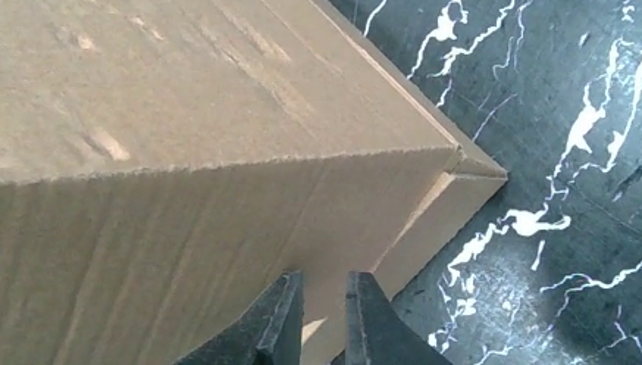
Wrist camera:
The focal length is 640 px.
In camera coordinates, the surface at x=344, y=11 has a depth of 27.0 cm.
Taking depth into account, the surface at x=224, y=250 and the surface at x=606, y=147 are 15.6 cm apart.
The distance from the camera to the surface at x=606, y=147 is 21.6 cm.
The straight-line distance between the surface at x=162, y=261 and the surface at x=344, y=11 is 19.0 cm.
Measured in 3D, the distance from the surface at x=419, y=343 to the surface at x=154, y=100 is 5.6 cm.
From the look of it, the surface at x=224, y=250 is 11.5 cm from the camera.
The distance between the lens and the surface at x=81, y=261 is 9.0 cm.
